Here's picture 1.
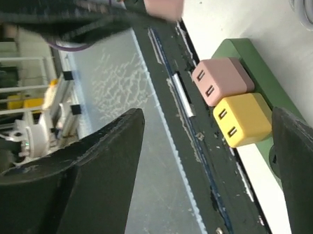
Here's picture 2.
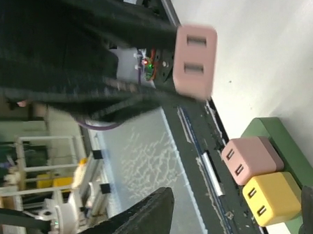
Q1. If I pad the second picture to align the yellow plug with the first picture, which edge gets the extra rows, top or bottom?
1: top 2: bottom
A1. 2

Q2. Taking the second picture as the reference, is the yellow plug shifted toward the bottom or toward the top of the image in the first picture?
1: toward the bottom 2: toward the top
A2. 2

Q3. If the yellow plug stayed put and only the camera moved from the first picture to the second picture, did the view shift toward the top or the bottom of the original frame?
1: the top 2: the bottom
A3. 1

